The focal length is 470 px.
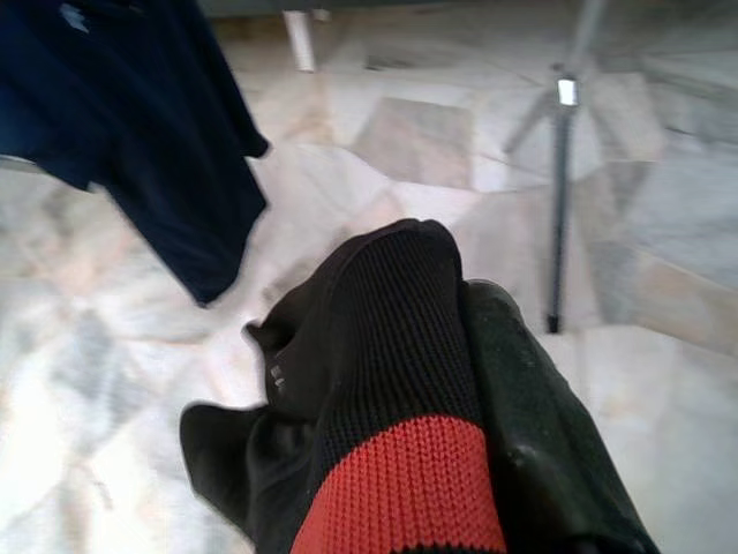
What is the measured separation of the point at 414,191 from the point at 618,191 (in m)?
0.40

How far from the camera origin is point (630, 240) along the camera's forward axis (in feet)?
2.78

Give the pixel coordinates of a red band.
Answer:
(392, 463)

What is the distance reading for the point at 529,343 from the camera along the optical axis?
7.1 centimetres

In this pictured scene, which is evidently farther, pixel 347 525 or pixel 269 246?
pixel 269 246

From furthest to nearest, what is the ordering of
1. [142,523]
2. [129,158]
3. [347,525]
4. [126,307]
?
1. [126,307]
2. [142,523]
3. [129,158]
4. [347,525]

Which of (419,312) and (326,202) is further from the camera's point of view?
(326,202)

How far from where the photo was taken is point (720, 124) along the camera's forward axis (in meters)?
0.94

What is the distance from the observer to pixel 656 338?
77.1 centimetres

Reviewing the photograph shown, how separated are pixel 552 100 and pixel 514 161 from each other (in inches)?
12.08

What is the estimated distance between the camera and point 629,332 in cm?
77.9

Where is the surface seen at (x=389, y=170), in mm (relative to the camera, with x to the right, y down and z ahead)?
(44, -222, 1004)

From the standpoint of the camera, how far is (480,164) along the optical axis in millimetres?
977

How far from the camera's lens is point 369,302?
0.234 ft

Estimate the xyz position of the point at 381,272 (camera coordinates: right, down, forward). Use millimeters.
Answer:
(2, 0, 75)

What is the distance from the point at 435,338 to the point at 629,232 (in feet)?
3.03

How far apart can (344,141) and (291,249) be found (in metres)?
0.31

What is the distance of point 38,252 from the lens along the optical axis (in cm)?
101.7
